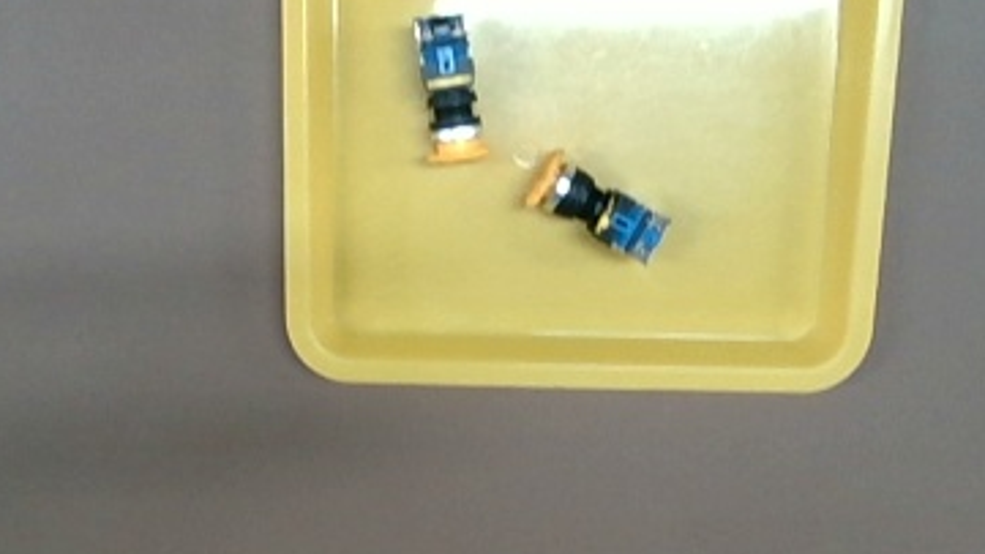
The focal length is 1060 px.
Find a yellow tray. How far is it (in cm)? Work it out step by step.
Position in the image: (727, 296)
Edges: (286, 146), (889, 151)
Size in pixels = √((889 − 286)² + (151 − 146)²) = 603 px
Actual size ≈ 33.4 cm
Distance = focal length × actual size ÷ size in pixels = 1060 × 33.4 ÷ 603 = 58.7 cm
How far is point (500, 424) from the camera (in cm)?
64.1
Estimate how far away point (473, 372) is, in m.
0.610
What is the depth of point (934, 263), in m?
0.608
